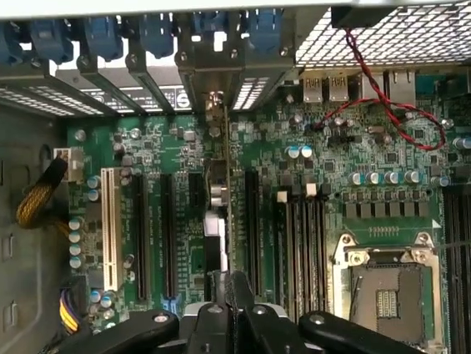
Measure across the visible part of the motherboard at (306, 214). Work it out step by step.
Actual size ≈ 28.0 cm
Edges: (70, 214), (453, 214)
Apparent size = 453 − 70 = 383 px
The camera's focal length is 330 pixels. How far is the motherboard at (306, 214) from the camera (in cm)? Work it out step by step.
Depth = focal length × actual size / apparent size = 330 × 28.0 / 383 = 24.1 cm
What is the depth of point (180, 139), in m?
0.244
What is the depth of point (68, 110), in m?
0.213
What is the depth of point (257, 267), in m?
0.238
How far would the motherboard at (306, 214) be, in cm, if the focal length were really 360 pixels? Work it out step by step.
Depth = focal length × actual size / apparent size = 360 × 28.0 / 383 = 26.3 cm
